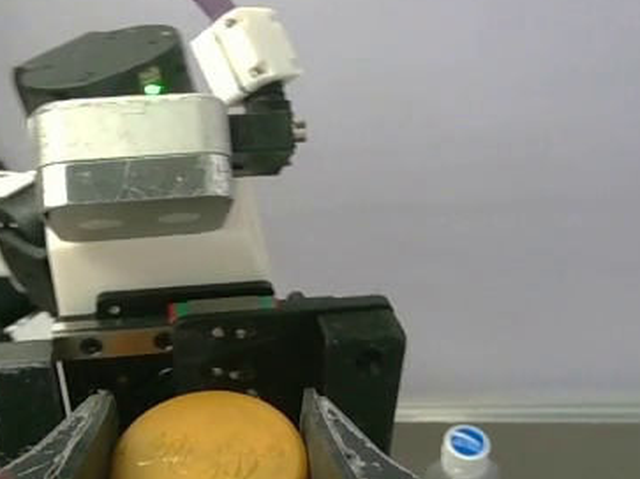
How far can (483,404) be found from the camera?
2.698 feet

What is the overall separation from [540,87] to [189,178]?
0.556 m

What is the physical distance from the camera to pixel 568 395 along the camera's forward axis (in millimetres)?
841

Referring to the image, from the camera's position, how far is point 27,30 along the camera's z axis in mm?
656

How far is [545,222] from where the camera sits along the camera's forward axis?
71.6cm

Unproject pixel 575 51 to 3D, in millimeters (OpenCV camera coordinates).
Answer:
(209, -153, 623)

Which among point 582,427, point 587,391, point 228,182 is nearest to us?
point 228,182

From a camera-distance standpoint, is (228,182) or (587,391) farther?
(587,391)

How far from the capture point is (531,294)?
0.766 metres

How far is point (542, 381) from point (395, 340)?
71.1cm

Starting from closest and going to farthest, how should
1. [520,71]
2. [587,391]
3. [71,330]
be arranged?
[71,330], [520,71], [587,391]

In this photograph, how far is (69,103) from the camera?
0.461ft

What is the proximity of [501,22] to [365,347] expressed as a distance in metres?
0.502

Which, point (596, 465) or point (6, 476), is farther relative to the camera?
point (596, 465)

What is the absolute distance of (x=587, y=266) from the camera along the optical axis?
73.9 centimetres

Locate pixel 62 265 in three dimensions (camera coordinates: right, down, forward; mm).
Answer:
(-68, 7, 176)

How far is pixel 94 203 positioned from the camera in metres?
0.137

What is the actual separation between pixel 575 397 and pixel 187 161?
797mm

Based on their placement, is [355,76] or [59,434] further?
[355,76]

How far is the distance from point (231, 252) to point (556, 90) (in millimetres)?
524

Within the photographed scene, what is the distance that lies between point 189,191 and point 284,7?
1.699ft

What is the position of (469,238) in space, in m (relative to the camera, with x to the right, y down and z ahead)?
(0.150, 0.001, 0.736)

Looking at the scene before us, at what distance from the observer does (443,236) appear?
2.420ft
